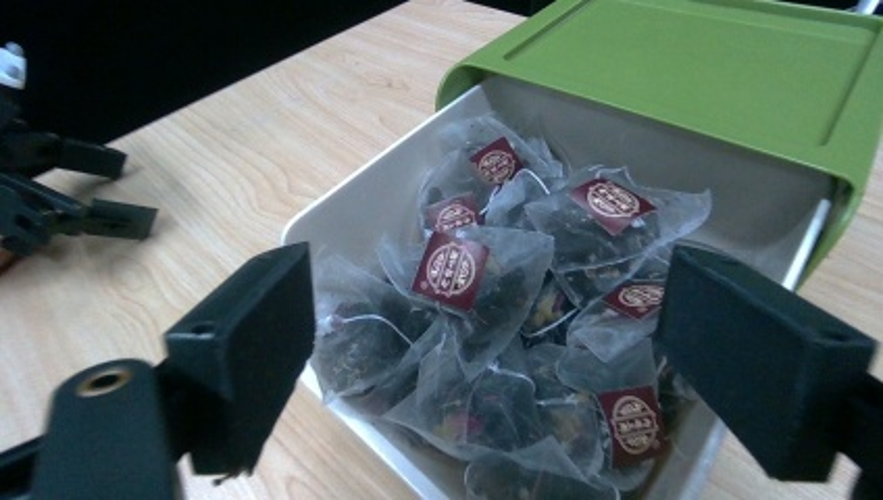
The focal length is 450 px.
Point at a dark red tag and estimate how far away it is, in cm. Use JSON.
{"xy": [498, 161], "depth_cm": 18.8}
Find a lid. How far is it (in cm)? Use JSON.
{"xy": [754, 73], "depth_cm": 17.2}
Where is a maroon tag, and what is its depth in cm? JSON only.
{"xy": [611, 203], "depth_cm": 13.9}
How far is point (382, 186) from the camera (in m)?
0.179
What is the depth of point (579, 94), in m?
0.164
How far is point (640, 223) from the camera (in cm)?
13.5
